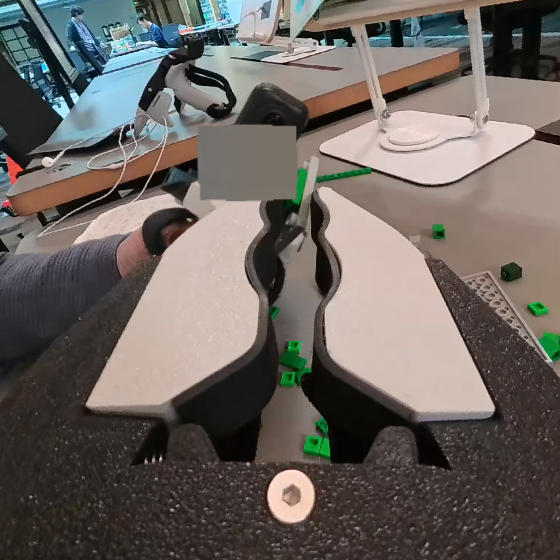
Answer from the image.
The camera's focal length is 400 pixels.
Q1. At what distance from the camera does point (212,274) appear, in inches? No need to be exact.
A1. 4 in

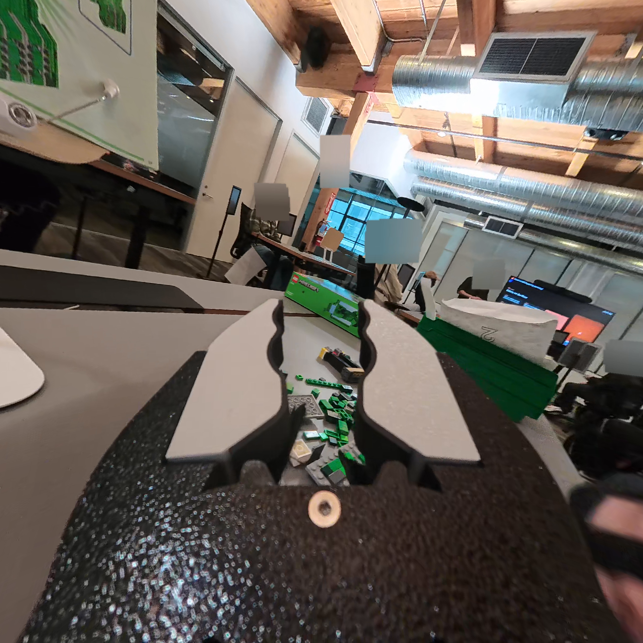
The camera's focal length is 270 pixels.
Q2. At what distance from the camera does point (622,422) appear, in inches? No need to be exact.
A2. 102 in

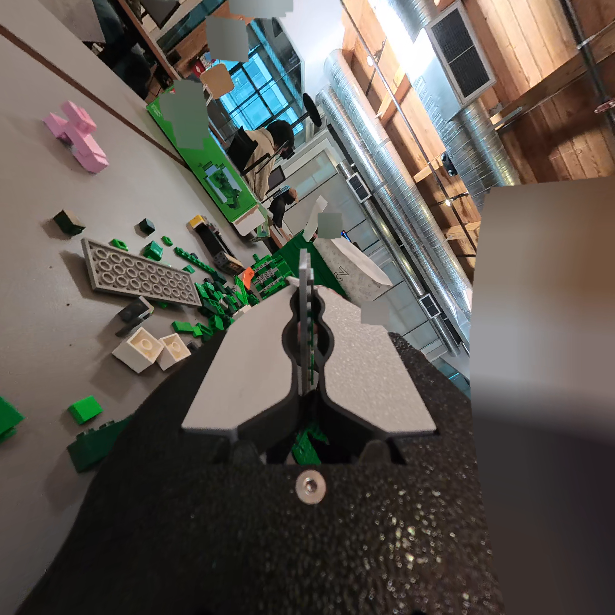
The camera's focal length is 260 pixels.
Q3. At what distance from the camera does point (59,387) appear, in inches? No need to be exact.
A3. 4 in

